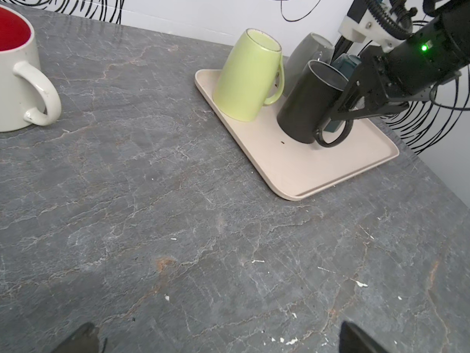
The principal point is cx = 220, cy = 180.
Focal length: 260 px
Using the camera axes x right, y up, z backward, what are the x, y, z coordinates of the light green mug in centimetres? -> (4.8, 15.8, -35.8)
